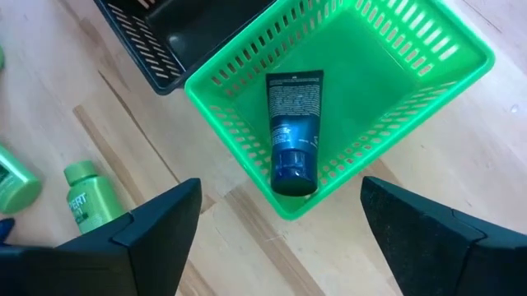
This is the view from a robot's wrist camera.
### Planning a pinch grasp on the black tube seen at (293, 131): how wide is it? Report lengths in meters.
approx. 0.032m

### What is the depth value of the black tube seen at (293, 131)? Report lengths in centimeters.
approx. 17.2cm

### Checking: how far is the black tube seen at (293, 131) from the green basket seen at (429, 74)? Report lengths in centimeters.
approx. 10.7cm

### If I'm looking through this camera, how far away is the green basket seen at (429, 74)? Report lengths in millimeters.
approx. 187mm

